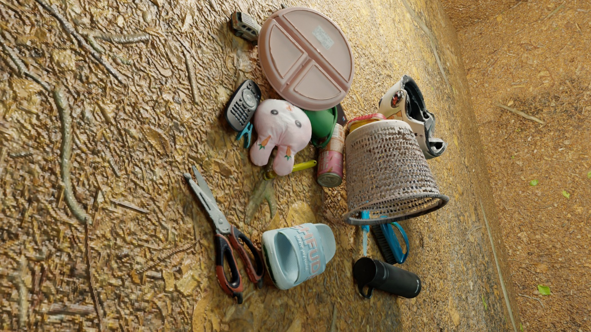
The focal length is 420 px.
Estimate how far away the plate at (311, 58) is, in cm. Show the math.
Opposite edges: (305, 7), (305, 109)
Real span parallel to the image plane ≈ 21.1 cm
Span in pixels = 109 - 7 = 102 px
Distance = focal length × real span / span in pixels = 420 × 21.1 / 102 = 86.9 cm
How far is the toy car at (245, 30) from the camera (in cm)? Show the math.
Opposite edges: (230, 19), (258, 34)
Real span parallel to the image plane ≈ 6.3 cm
Span in pixels = √((258 - 230)² + (34 - 19)²) = 32 px
Distance = focal length × real span / span in pixels = 420 × 6.3 / 32 = 82.7 cm
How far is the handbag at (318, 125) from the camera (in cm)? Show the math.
Opposite edges: (319, 110), (320, 148)
Real span parallel to the image plane ≈ 8.3 cm
Span in pixels = √((320 - 319)² + (148 - 110)²) = 38 px
Distance = focal length × real span / span in pixels = 420 × 8.3 / 38 = 91.7 cm
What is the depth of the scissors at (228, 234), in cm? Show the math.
Opposite edges: (194, 166), (240, 303)
Real span parallel to the image plane ≈ 22.0 cm
Span in pixels = √((240 - 194)² + (303 - 166)²) = 145 px
Distance = focal length × real span / span in pixels = 420 × 22.0 / 145 = 63.7 cm
